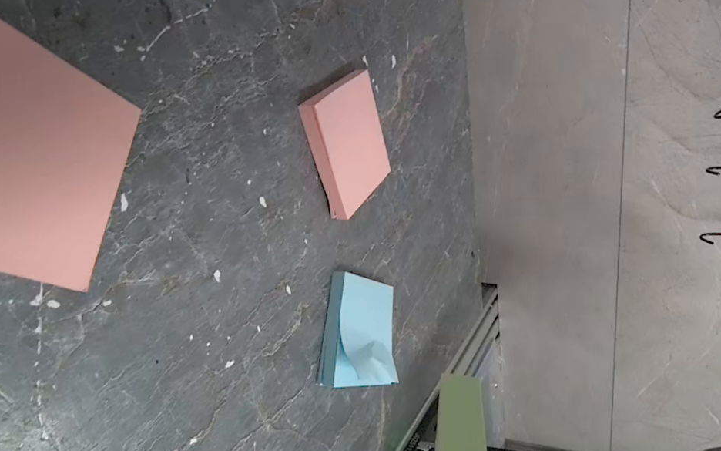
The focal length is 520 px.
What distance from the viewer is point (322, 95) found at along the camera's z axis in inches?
14.06

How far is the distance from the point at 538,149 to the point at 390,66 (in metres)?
0.290

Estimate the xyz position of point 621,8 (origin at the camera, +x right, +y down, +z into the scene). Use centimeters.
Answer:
(29.6, -23.0, 55.8)

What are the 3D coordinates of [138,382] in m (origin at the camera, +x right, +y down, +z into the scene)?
(-0.097, 0.067, 0.254)

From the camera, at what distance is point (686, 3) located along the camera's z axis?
52.0 centimetres

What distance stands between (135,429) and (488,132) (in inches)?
21.51

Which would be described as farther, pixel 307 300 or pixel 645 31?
pixel 645 31

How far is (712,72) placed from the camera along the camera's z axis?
1.717 ft

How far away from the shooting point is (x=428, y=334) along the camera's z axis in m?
0.538

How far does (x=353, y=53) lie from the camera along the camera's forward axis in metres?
0.400

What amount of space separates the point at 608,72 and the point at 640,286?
0.264m

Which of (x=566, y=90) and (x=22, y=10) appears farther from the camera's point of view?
(x=566, y=90)

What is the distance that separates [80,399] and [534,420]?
71.9 cm

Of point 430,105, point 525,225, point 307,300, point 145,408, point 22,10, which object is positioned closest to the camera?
point 22,10

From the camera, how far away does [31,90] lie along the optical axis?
215 millimetres

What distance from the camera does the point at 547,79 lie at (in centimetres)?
62.2

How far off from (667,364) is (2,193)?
2.379 feet

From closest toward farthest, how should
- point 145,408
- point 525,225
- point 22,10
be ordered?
point 22,10 < point 145,408 < point 525,225

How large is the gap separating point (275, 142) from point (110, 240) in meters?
0.114

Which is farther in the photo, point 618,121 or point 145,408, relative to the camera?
point 618,121

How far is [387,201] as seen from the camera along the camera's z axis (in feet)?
1.477

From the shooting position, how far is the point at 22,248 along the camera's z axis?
21.3cm

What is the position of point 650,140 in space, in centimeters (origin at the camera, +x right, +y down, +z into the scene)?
(35.0, -9.8, 57.7)
